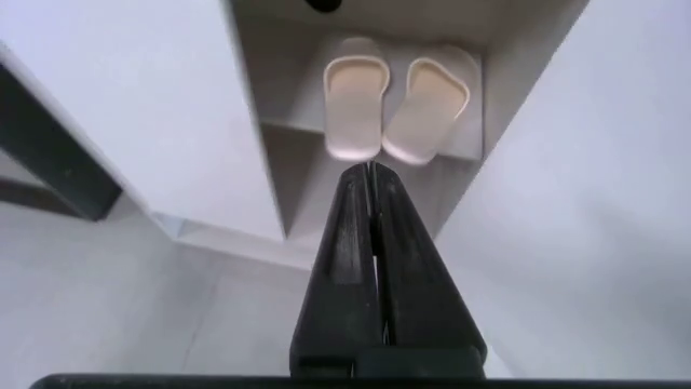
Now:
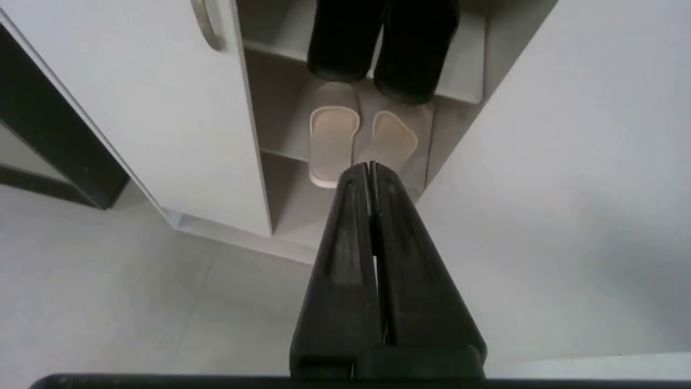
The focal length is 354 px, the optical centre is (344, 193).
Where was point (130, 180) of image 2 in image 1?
[126, 190]
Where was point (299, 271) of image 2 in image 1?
hidden
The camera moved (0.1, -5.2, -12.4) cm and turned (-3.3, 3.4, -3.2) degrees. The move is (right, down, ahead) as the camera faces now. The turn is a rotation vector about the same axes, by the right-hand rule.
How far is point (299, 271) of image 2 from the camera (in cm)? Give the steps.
Match in image 1: hidden, so can't triangulate
Depth by eye ≈ 85.1 cm
